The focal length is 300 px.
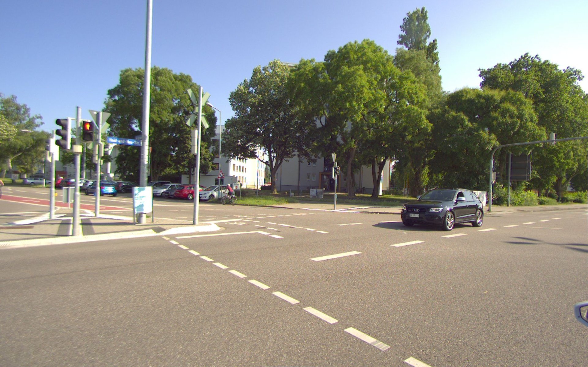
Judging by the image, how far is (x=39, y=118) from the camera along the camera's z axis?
202 ft

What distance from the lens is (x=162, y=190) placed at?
3375 cm

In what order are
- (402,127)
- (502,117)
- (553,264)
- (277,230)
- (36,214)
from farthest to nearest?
(402,127) → (502,117) → (36,214) → (277,230) → (553,264)

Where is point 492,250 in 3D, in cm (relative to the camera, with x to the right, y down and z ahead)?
(497, 158, 762)

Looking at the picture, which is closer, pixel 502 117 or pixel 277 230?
pixel 277 230

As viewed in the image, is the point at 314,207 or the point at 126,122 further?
the point at 126,122

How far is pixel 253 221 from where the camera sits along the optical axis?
12.4m

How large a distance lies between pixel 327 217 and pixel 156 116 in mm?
45806

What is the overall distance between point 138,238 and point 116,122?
5916 centimetres

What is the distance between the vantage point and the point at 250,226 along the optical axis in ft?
35.7

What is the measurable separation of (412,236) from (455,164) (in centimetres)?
2484

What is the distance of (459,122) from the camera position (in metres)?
27.6

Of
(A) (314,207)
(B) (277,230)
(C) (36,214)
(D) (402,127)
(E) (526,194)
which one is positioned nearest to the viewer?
(B) (277,230)

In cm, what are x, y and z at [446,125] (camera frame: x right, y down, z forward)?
(1444, -558, 2887)

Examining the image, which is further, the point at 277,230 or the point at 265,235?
the point at 277,230

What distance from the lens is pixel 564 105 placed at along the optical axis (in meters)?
29.5

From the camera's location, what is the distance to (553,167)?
43109mm

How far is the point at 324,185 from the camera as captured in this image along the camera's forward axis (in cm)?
6389

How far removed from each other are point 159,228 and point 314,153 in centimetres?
3790

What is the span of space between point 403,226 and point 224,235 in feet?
23.5

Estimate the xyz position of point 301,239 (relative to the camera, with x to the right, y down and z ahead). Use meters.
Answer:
(0.16, 1.47, 8.63)

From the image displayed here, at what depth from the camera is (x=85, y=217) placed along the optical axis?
1225 centimetres

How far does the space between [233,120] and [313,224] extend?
103 feet
